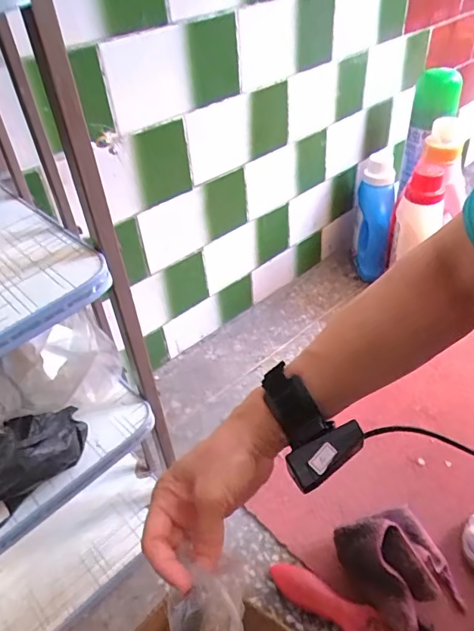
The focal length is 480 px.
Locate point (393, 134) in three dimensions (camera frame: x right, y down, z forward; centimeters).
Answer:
(33.7, -39.0, 102.3)

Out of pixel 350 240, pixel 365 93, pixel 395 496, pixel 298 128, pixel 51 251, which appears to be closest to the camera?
pixel 51 251

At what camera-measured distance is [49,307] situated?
0.319 m

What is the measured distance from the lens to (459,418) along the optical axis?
72.0 centimetres

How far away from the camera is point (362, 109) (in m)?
0.905

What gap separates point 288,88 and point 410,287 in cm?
47.8

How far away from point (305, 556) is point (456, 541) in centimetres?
18.2

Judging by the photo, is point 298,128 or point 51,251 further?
point 298,128

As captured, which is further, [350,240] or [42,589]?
[350,240]

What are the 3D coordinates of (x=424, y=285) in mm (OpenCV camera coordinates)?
(150, -24, 380)

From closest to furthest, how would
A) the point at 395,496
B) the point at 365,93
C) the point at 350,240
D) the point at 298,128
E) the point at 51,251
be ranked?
the point at 51,251 → the point at 395,496 → the point at 298,128 → the point at 365,93 → the point at 350,240

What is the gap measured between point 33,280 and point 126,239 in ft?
1.124

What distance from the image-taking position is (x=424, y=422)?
2.358 ft

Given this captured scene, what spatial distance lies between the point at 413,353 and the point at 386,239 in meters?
0.592

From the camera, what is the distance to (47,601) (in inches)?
20.95

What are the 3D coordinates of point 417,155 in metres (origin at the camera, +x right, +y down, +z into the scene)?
(0.355, -0.315, 0.933)

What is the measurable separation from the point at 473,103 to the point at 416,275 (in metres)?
1.095

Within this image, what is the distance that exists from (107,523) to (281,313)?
511mm

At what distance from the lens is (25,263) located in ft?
1.177

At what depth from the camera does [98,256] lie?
0.353 m

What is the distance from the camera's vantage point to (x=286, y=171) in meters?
0.836

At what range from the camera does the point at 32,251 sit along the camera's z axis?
0.371 metres

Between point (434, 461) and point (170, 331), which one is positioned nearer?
point (434, 461)
